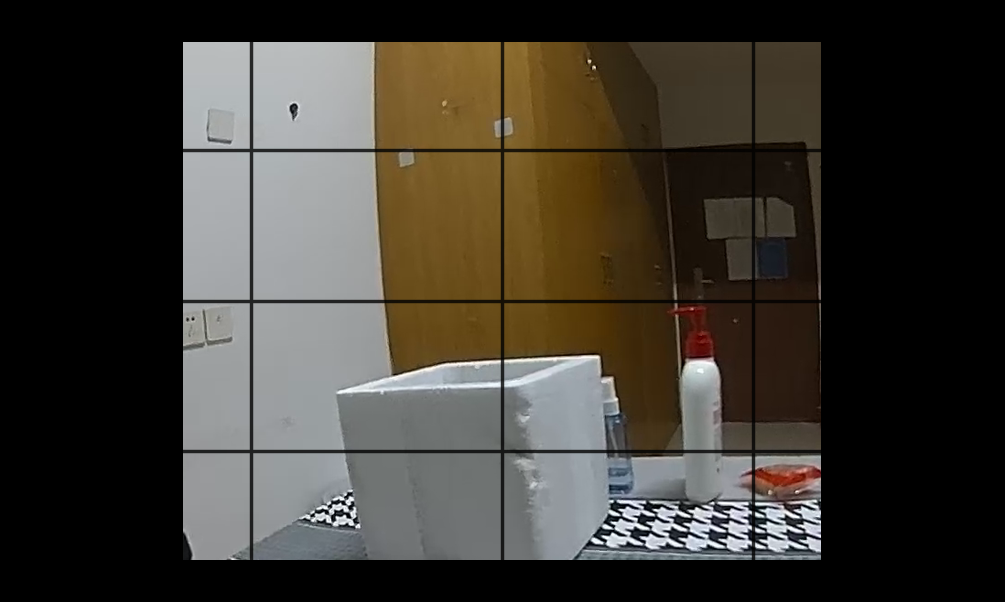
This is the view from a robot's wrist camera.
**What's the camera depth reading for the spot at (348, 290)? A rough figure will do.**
1.8 metres, roughly.

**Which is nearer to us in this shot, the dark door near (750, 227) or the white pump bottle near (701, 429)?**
Looks like the white pump bottle.

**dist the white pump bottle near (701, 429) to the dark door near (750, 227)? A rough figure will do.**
Close to 3.7 metres.

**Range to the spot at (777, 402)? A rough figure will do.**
That's 3.7 metres.

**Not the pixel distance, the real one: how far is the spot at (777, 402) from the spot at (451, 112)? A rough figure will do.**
Just about 3.1 metres.

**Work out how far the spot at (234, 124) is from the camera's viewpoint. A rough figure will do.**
The depth is 1.4 metres.

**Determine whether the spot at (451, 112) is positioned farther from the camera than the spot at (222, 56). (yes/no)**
yes

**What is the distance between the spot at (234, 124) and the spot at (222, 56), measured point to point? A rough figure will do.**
Around 0.2 metres, point to point.

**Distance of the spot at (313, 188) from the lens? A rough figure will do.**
1.7 metres, roughly.

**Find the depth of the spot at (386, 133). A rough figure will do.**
Approximately 1.9 metres.

